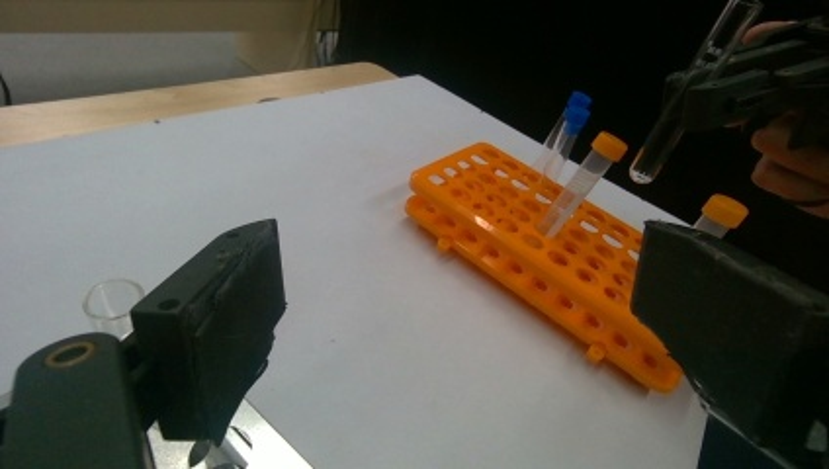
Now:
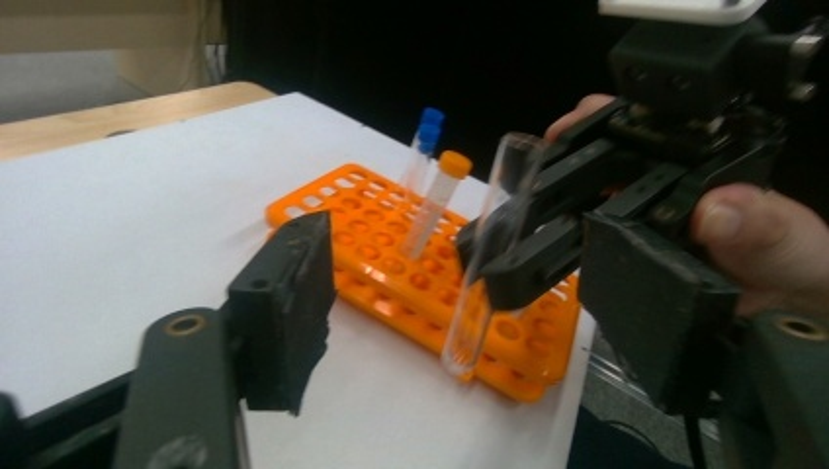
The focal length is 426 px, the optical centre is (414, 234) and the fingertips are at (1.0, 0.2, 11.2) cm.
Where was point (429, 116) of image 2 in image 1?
[577, 99]
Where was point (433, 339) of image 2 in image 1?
[563, 315]
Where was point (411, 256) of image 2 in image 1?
[548, 234]
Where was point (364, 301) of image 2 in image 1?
[498, 272]
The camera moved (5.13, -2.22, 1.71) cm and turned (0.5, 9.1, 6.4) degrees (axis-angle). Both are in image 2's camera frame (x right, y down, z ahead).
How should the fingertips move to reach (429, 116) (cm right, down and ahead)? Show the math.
In image 1: (577, 99)
Lens distortion: small
Without the rotation = (577, 99) rotated by (-0.5, -9.1, -6.4) degrees = (488, 96)
Shift in x = 488 − 429 = 59 px
Pixels from centre = 488 − 414 = 74 px
Depth = (focal length × move right − pixels from centre × move ahead) / shift = (426 × 5.13 − 74 × 1.71) / 59 = (2185.38 − 126.54) / 59 = 2058.84 / 59 = 34.9 cm
Right of the camera = (x − centre x) × depth / focal length = (429 − 414) × 34.9 / 426 = 1.2 cm
Down from the camera = (y − centre y) × depth / focal length = (116 − 234) × 34.9 / 426 = -9.7 cm
From the fingertips = (right, down, depth) − fingertips = (1.2, -9.7, 34.9) − (1.0, 0.2, 11.2) = (0.2, -9.9, 23.7) cm
Is that point where the fingertips would close? no
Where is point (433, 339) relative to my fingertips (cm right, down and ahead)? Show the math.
In image 1: (563, 315)
Lens distortion: small
Without the rotation = (563, 315) rotated by (-0.5, -9.1, -6.4) degrees = (499, 303)
Shift in x = 499 − 433 = 66 px
Pixels from centre = 499 − 414 = 85 px
Depth = (focal length × move right − pixels from centre × move ahead) / shift = (426 × 5.13 − 85 × 1.71) / 66 = (2185.38 − 145.35) / 66 = 2040.03 / 66 = 30.9 cm
Right of the camera = (x − centre x) × depth / focal length = (433 − 414) × 30.9 / 426 = 1.4 cm
Down from the camera = (y − centre y) × depth / focal length = (339 − 234) × 30.9 / 426 = 7.6 cm
From the fingertips = (right, down, depth) − fingertips = (1.4, 7.6, 30.9) − (1.0, 0.2, 11.2) = (0.4, 7.4, 19.7) cm
Is that point where the fingertips would close? no
